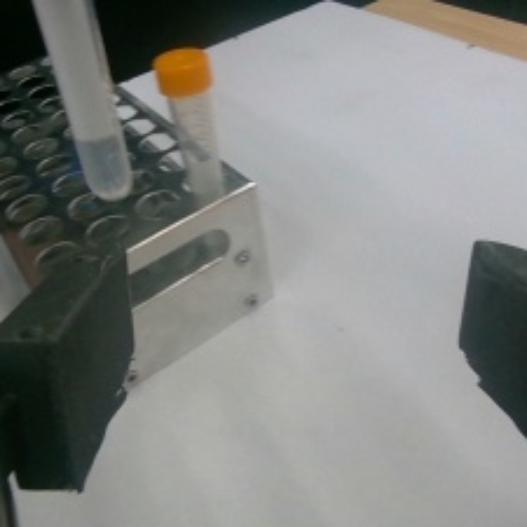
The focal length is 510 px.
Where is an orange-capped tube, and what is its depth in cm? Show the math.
Position in the image: (181, 64)
Opposite edges: (177, 49), (219, 195)
Apparent size = sqrt((219 - 177)**2 + (195 - 49)**2) = 152 px
Real size ~ 6.0 cm
Distance from the camera = focal length * real size / apparent size = 510 * 6.0 / 152 = 20.1 cm
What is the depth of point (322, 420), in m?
0.217
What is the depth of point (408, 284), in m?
0.262
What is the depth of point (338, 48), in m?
0.469
